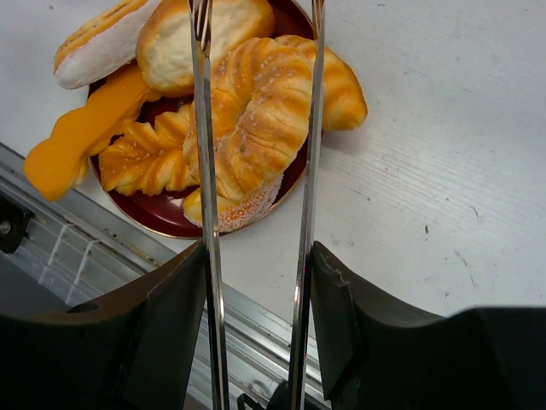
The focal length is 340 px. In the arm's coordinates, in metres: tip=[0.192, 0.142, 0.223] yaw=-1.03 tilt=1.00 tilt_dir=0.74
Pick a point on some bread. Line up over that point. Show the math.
Bread: at (103, 44)
Where the gripper would land: (325, 241)
Offset right in the image ≈ -0.217 m
Offset up in the image ≈ 0.204 m
Image right, in the arm's axes = (cos(yaw), sin(yaw)) = (cos(-1.03), sin(-1.03)) = (0.515, -0.857)
Image up, in the arm's axes = (-sin(yaw), cos(yaw)) = (0.857, 0.515)
Move = offset right × image right + offset up × image up = -0.217 × (0.515, -0.857) + 0.204 × (0.857, 0.515) = (0.063, 0.291) m
Goal = tip + move = (0.192, 0.142) + (0.063, 0.291) = (0.255, 0.433) m
Distance to move = √(0.063² + 0.291²) = 0.298 m
Lined up already (within 0.02 m)? 0.298 ≥ 0.02, so no
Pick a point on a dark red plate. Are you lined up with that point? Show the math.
Dark red plate: at (158, 213)
Where the gripper would land: (325, 241)
Offset right in the image ≈ -0.198 m
Offset up in the image ≈ 0.033 m
Image right, in the arm's axes = (cos(yaw), sin(yaw)) = (cos(-1.03), sin(-1.03)) = (0.515, -0.857)
Image up, in the arm's axes = (-sin(yaw), cos(yaw)) = (0.857, 0.515)
Move = offset right × image right + offset up × image up = -0.198 × (0.515, -0.857) + 0.033 × (0.857, 0.515) = (-0.074, 0.187) m
Goal = tip + move = (0.192, 0.142) + (-0.074, 0.187) = (0.118, 0.329) m
Distance to move = √((-0.074)² + 0.187²) = 0.201 m
Lined up (within 0.02 m)? 0.201 ≥ 0.02, so no
